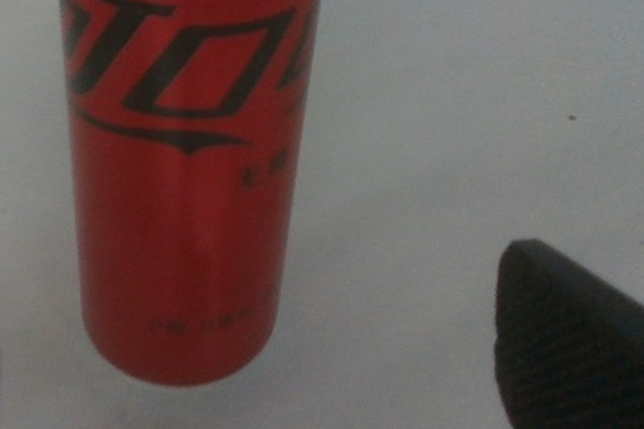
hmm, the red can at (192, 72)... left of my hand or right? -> Left.
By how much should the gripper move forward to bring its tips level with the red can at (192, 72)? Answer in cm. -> 4.9 centimetres.
